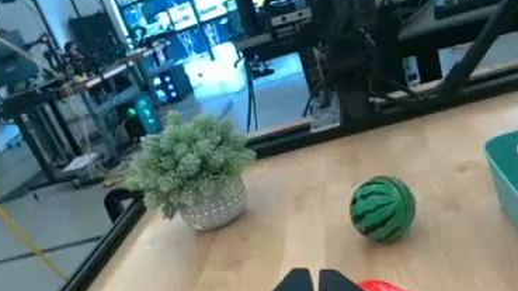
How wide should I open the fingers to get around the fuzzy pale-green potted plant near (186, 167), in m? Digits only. 0.130
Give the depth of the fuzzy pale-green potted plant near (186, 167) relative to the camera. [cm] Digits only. 51.6
